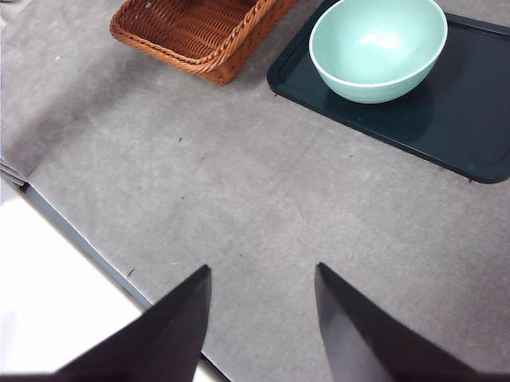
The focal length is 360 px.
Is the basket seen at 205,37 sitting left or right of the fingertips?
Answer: That's left.
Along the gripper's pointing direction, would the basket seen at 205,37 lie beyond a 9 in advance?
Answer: Yep
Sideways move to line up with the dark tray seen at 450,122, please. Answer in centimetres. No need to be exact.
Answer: For the dark tray seen at 450,122: 17 cm to the right.
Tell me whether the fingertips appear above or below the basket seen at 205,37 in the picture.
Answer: The fingertips appear below the basket seen at 205,37 in the picture.
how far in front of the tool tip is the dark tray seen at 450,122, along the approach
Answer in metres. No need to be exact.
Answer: 0.23 m in the pointing direction.
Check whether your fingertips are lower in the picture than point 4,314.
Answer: Nope.
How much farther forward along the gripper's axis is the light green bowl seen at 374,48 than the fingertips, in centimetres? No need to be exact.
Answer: Roughly 31 cm.
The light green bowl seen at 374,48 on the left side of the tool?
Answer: Nope
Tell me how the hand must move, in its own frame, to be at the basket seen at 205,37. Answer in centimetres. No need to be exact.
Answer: The TCP reaches the basket seen at 205,37 after a tool-frame translation of 7 cm to the left, 9 cm up and 41 cm forward.
